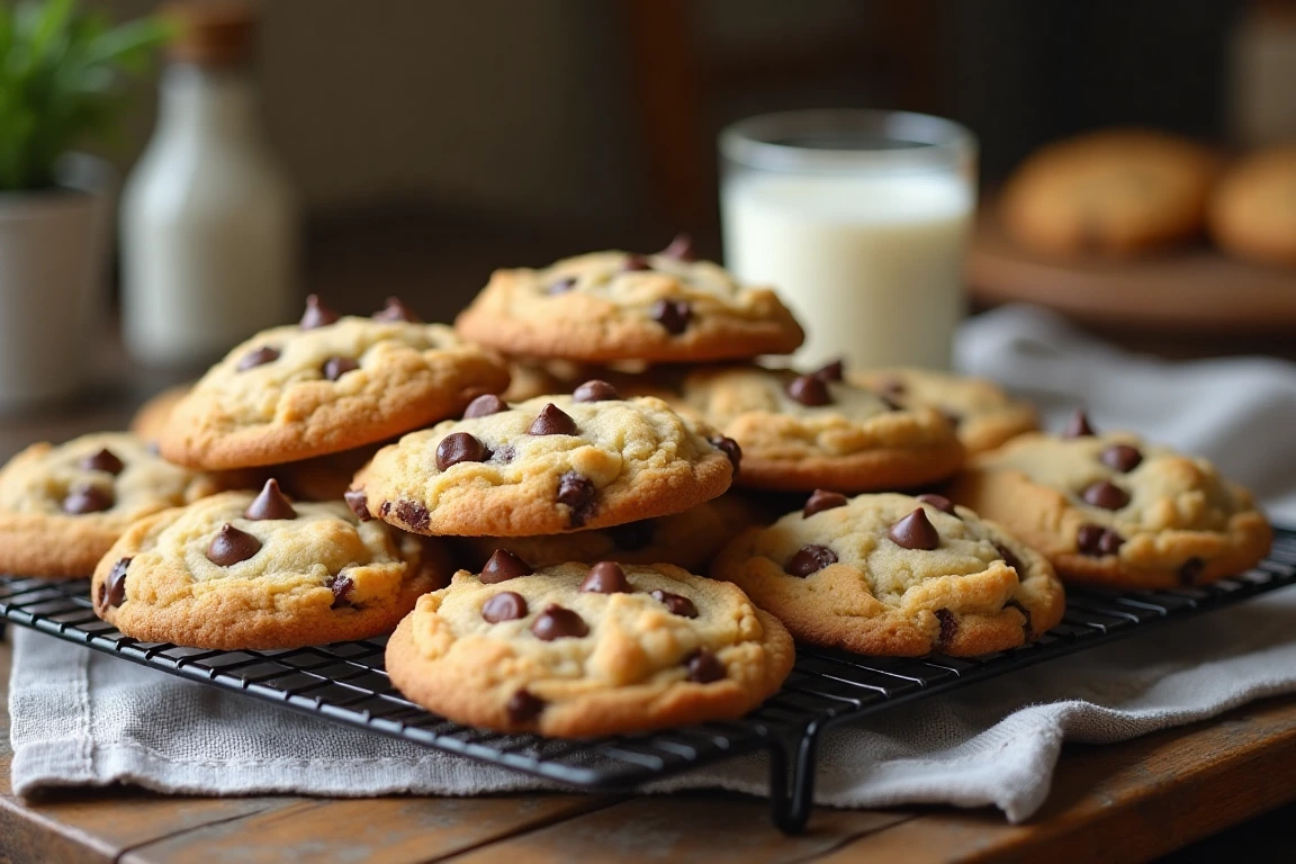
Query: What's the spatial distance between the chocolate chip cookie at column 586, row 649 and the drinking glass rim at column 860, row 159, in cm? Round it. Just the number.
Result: 28
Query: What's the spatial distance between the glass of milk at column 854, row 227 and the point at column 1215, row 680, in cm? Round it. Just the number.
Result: 22
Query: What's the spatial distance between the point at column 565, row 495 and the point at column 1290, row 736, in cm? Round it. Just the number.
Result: 17
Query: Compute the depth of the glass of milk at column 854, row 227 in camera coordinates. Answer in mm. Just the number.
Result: 730
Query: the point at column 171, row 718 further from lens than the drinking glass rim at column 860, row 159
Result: nope
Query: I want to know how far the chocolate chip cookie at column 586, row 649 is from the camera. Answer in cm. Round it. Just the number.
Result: 50
